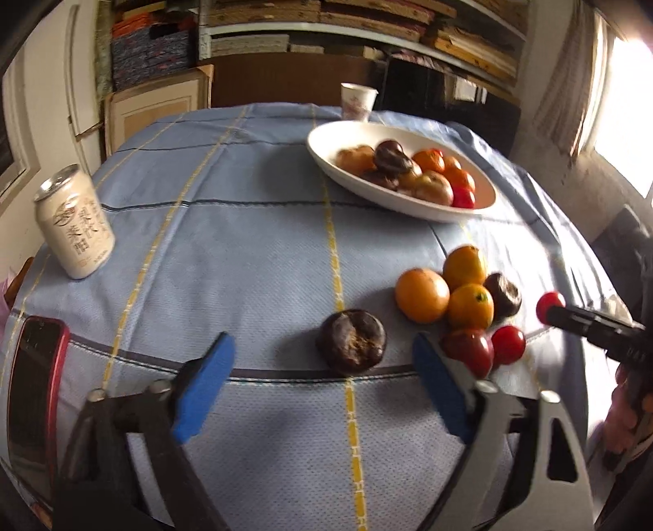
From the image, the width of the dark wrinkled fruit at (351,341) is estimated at 39 millimeters.
